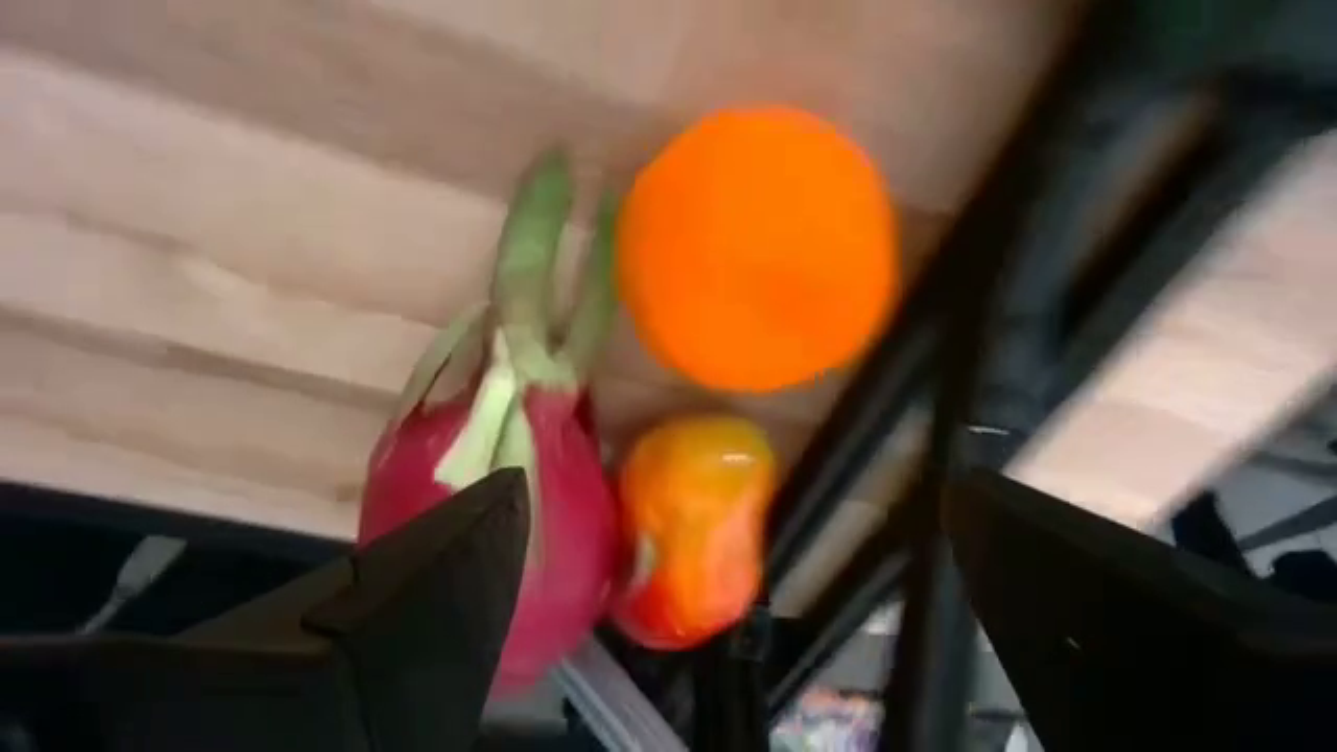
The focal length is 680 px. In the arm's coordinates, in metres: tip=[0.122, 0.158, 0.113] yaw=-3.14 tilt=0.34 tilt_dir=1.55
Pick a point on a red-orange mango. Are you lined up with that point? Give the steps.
Red-orange mango: pixel (690, 529)
Going straight down, the gripper lands at: (725, 235)
Offset right in the picture ≈ -0.008 m
Offset up in the picture ≈ -0.114 m
Picture right, in the arm's axes = (cos(yaw), sin(yaw)) = (cos(-3.14), sin(-3.14)) = (-1.000, -0.002)
Picture up, in the arm's axes = (-sin(yaw), cos(yaw)) = (0.002, -1.000)
Move = offset right · picture right + offset up · picture up = -0.008 · (-1.000, -0.002) + (-0.114) · (0.002, -1.000) = (0.008, 0.114) m
Target = tip + move = (0.122, 0.158) + (0.008, 0.114) = (0.130, 0.272) m
Distance to move = √(0.008² + 0.114²) = 0.114 m
Lined up (within 0.02 m)? 0.114 ≥ 0.02, so no
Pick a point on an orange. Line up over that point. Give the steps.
Orange: pixel (757, 247)
Going straight down, the gripper lands at: (725, 235)
Offset right in the picture ≈ 0.008 m
Offset up in the picture ≈ -0.003 m
Picture right, in the arm's axes = (cos(yaw), sin(yaw)) = (cos(-3.14), sin(-3.14)) = (-1.000, -0.002)
Picture up, in the arm's axes = (-sin(yaw), cos(yaw)) = (0.002, -1.000)
Move = offset right · picture right + offset up · picture up = 0.008 · (-1.000, -0.002) + (-0.003) · (0.002, -1.000) = (-0.008, 0.003) m
Target = tip + move = (0.122, 0.158) + (-0.008, 0.003) = (0.114, 0.161) m
Distance to move = √((-0.008)² + 0.003²) = 0.009 m
Lined up before moving (within 0.02 m)? 0.009 < 0.02, so yes
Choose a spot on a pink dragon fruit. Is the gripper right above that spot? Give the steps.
Pink dragon fruit: pixel (569, 514)
Going straight down, the gripper lands at: (725, 235)
Offset right in the picture ≈ -0.047 m
Offset up in the picture ≈ -0.088 m
Picture right, in the arm's axes = (cos(yaw), sin(yaw)) = (cos(-3.14), sin(-3.14)) = (-1.000, -0.002)
Picture up, in the arm's axes = (-sin(yaw), cos(yaw)) = (0.002, -1.000)
Move = offset right · picture right + offset up · picture up = -0.047 · (-1.000, -0.002) + (-0.088) · (0.002, -1.000) = (0.047, 0.088) m
Target = tip + move = (0.122, 0.158) + (0.047, 0.088) = (0.169, 0.246) m
Distance to move = √(0.047² + 0.088²) = 0.100 m
Lined up (within 0.02 m)? 0.100 ≥ 0.02, so no
